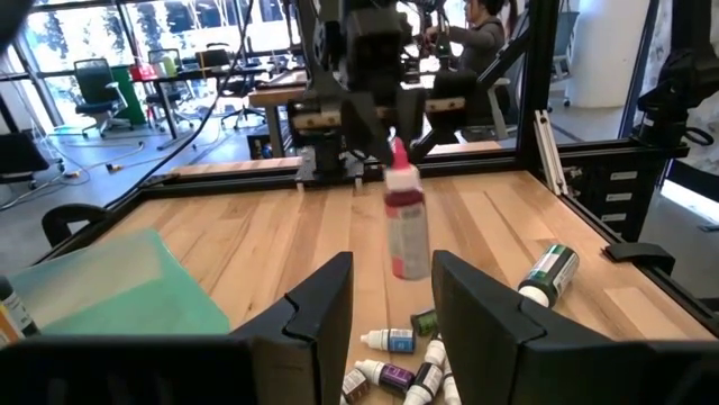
* **fingertips to the seemingly dark-red white-capped dropper bottle (cm):** 18.9
